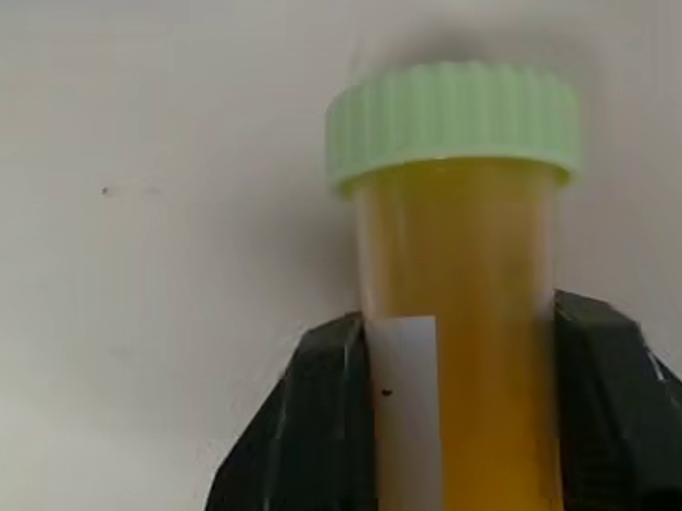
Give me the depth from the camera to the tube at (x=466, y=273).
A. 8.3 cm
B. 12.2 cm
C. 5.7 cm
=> A. 8.3 cm
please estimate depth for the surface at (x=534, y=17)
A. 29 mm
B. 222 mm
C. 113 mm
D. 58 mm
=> C. 113 mm
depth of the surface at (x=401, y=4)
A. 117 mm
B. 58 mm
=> A. 117 mm
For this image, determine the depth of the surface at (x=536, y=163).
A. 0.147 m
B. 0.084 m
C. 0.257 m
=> B. 0.084 m
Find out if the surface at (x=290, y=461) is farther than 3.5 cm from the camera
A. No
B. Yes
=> B. Yes
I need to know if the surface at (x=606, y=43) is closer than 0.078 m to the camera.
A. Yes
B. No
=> B. No
